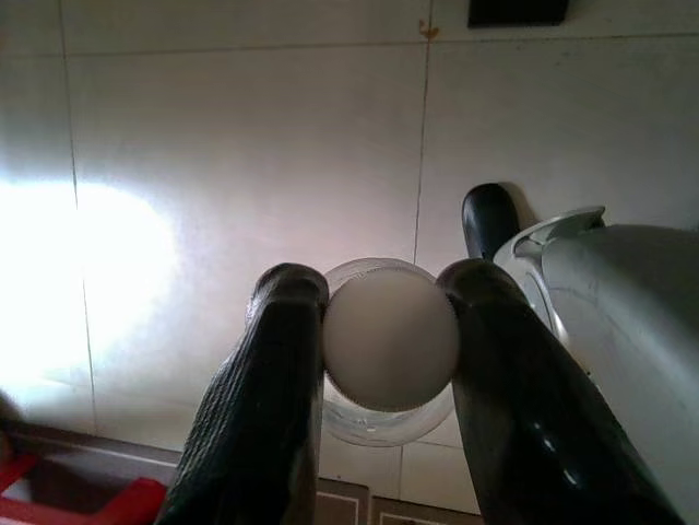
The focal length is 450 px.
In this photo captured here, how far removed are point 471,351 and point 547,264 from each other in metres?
0.20

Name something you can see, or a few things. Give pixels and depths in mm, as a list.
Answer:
- round white lid (391,340): 81 mm

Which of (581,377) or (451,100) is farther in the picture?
(451,100)

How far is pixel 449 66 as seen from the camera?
576mm

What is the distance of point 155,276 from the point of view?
75.2 cm

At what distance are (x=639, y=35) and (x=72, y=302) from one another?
967 mm

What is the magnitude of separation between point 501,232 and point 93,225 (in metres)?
0.67

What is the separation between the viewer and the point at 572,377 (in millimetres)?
65

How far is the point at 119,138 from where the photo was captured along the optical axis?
710 mm

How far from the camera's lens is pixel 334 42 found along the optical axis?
0.60 m

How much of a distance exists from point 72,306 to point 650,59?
3.201ft

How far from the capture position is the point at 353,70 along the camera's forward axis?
23.64 inches

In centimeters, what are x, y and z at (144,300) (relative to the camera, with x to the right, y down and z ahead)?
(-36.2, 6.7, 77.0)

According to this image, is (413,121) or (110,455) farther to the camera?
(110,455)

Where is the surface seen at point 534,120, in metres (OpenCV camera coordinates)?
(0.233, -0.181, 0.571)

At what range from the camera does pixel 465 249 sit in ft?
2.05

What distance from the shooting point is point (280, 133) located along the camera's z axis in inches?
25.29

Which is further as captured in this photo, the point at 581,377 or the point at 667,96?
the point at 667,96
